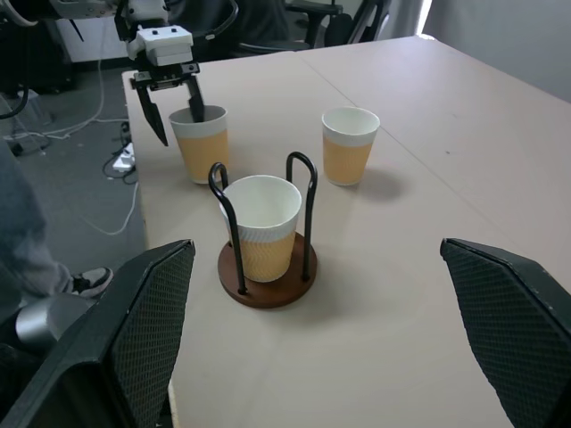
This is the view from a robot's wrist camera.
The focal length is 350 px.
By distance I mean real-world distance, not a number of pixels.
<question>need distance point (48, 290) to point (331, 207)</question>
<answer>1.081m</answer>
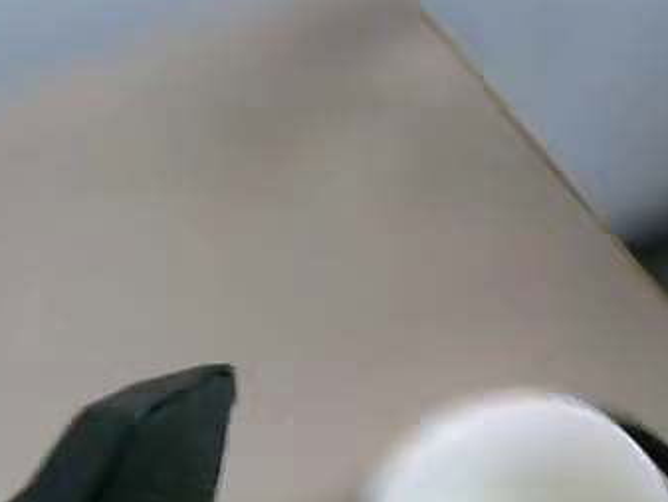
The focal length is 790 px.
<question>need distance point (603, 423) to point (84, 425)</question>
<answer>0.171m</answer>
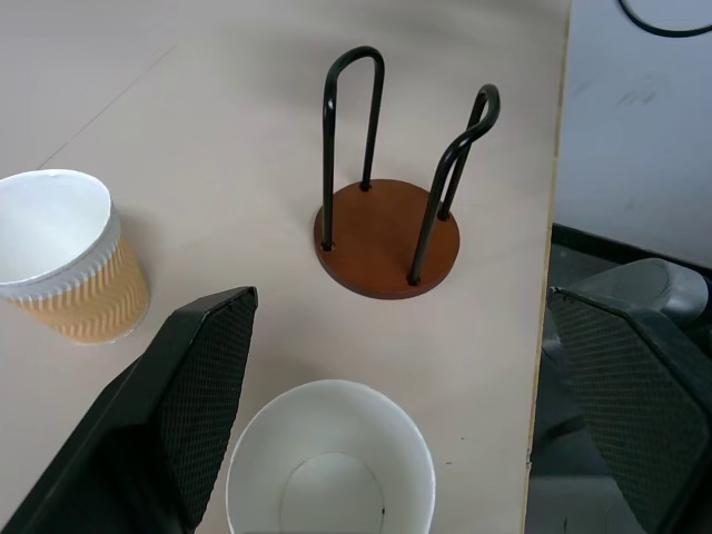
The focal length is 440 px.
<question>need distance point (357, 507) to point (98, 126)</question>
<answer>0.371m</answer>
